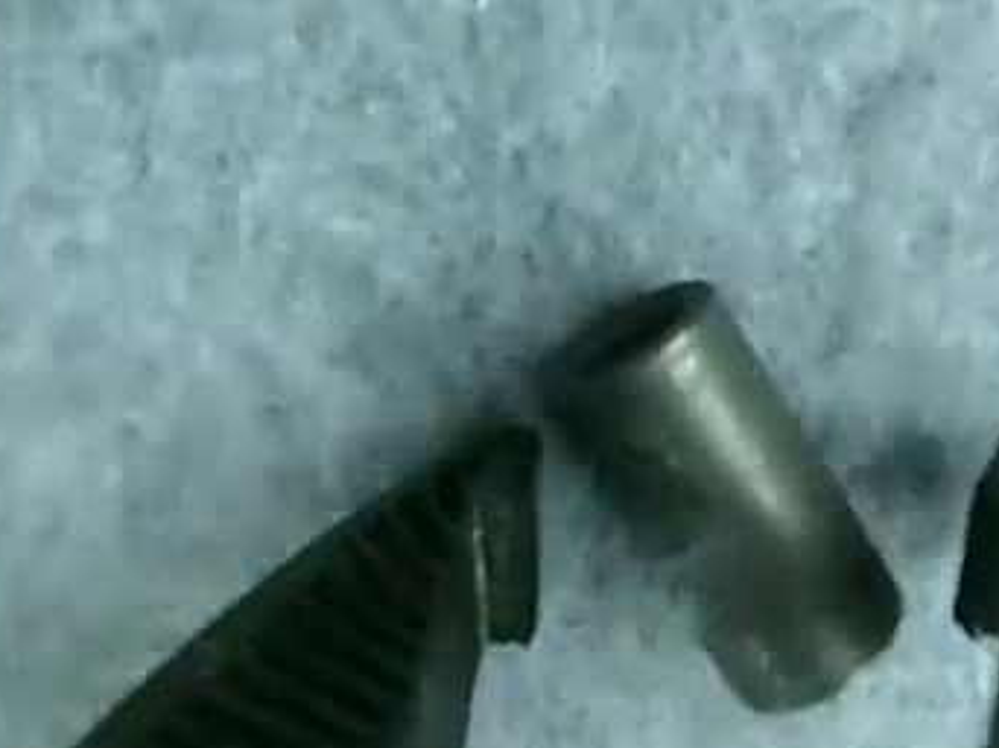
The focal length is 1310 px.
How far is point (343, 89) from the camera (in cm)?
11.7
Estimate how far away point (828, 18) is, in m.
0.120
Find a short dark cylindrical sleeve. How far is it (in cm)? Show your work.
Location: (708, 474)
Endpoints: (601, 314), (851, 671)
Size in the image = √((851 − 601)² + (671 − 314)²) = 436 px
Real size ≈ 3.7 cm
Depth = focal length × real size / size in the image = 1310 × 3.7 / 436 = 11.1 cm
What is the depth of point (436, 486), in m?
0.108
